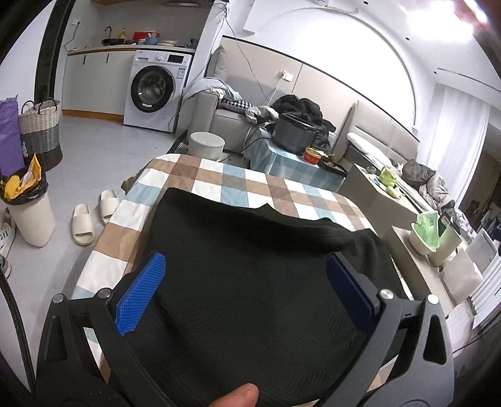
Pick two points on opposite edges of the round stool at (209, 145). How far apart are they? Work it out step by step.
Physical size: about 30.9 cm
Opposite edges: (188, 141), (223, 149)
Size in the image = sqrt((223 - 188)^2 + (149 - 141)^2) = 36 px
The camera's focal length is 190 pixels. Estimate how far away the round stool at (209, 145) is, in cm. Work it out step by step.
Distance from the camera = focal length * physical size / size in the image = 190 * 30.9 / 36 = 163.1 cm
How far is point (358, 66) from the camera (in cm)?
205.1
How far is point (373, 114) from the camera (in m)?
2.419
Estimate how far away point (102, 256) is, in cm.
24.1
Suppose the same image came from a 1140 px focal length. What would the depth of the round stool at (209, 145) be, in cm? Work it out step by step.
Distance from the camera = focal length * physical size / size in the image = 1140 * 30.9 / 36 = 978.5 cm
